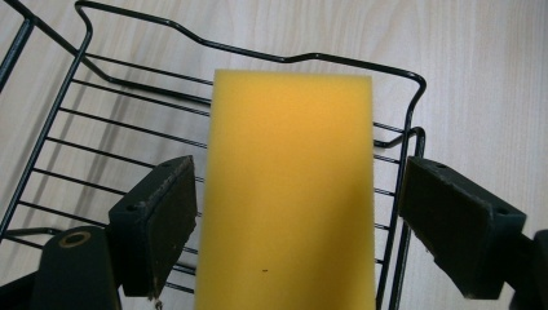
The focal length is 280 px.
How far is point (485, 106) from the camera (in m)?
0.193
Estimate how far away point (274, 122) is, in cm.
11.8
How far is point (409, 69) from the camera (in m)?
0.197
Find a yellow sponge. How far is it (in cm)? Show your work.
Location: (288, 194)
Edge pixels: (206, 189), (372, 189)
Size in the image = 372 − 206 = 166 px
Real size ≈ 6.7 cm
Distance from the camera = focal length × real size / size in the image = 280 × 6.7 / 166 = 11.3 cm
